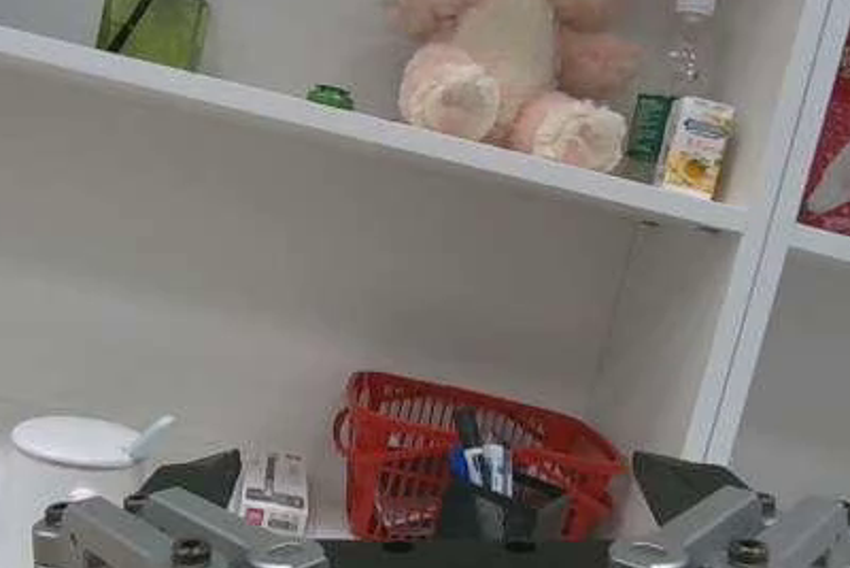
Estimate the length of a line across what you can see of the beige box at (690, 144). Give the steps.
Real span ≈ 4.5 cm
Endpoints: (666, 138), (724, 153)
Span in pixels = √((724 - 666)² + (153 - 138)²) = 60 px
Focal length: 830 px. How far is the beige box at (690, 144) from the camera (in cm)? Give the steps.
Distance = focal length × real span / span in pixels = 830 × 4.5 / 60 = 62.2 cm
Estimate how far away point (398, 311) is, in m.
0.825
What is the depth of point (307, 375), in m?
0.826
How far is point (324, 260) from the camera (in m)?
0.816
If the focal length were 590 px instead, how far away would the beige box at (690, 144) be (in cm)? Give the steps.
Distance = focal length × real span / span in pixels = 590 × 4.5 / 60 = 44.2 cm
